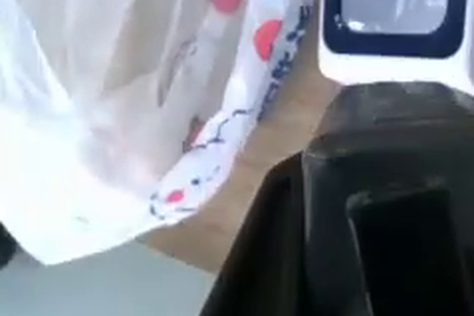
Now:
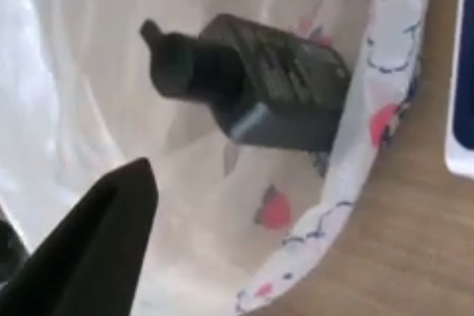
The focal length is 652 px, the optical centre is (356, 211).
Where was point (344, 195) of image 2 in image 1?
[239, 104]
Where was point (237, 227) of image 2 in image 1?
[165, 154]
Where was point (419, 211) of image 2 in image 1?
[314, 126]
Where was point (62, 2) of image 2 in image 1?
out of view
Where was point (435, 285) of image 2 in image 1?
hidden
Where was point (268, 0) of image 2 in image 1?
out of view
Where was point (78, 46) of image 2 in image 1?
out of view
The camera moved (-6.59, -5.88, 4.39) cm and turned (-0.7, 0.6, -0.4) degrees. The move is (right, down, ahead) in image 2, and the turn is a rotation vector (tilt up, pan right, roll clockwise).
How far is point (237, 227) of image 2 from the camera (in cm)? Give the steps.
In image 1: (165, 154)
Lens distortion: small
Corrected for the turn = (165, 154) rotated by (0.7, -0.6, 0.4) degrees = (158, 144)
Parallax in y = 144 - 227 = -83 px
Pixels from centre = 144 - 211 = -67 px
Depth = (focal length * move down - pixels from centre * move ahead) / parallax = (652 * (-5.88) - (-67) * 4.39) / (-83) = (-3833.76 - (-294.13)) / (-83) = -3539.63 / (-83) = 42.6 cm
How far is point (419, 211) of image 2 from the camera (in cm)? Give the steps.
In image 1: (314, 126)
Lens distortion: small
Corrected for the turn = (314, 126) rotated by (0.7, -0.6, 0.4) degrees = (308, 118)
Parallax in x = 308 - 419 = -111 px
Pixels from centre = 308 - 356 = -48 px
Depth = (focal length * move right - pixels from centre * move ahead) / parallax = (652 * (-6.59) - (-48) * 4.39) / (-111) = (-4296.68 - (-210.72)) / (-111) = -4085.96 / (-111) = 36.8 cm
